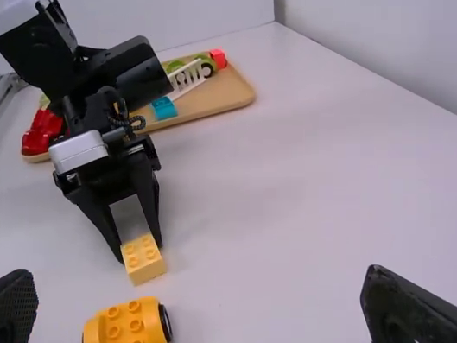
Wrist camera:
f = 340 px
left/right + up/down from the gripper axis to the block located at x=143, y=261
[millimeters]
left by 47 mm / down by 136 mm
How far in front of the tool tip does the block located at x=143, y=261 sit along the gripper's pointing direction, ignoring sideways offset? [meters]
0.160 m
